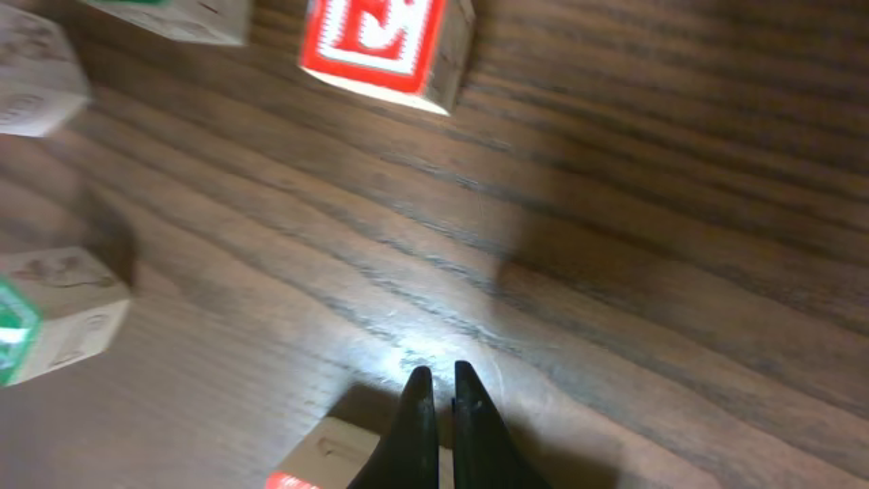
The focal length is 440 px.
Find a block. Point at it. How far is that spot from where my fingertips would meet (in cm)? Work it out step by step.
Where the fingertips would meet: at (429, 404), depth ≈ 9.5 cm
Block: at (64, 298), depth ≈ 13.6 cm
Forward = object depth - fingertip depth = 13.6 - 9.5 = 4.1 cm
Right of the fingertips ≈ -11.4 cm
Down from the fingertips ≈ -1.7 cm
Distance = √(forward² + right² + down²) = √(4.1² + (-11.4)² + (-1.7)²) = 12.2 cm
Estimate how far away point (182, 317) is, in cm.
15.1
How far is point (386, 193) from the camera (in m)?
0.129
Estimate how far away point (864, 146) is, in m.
0.101
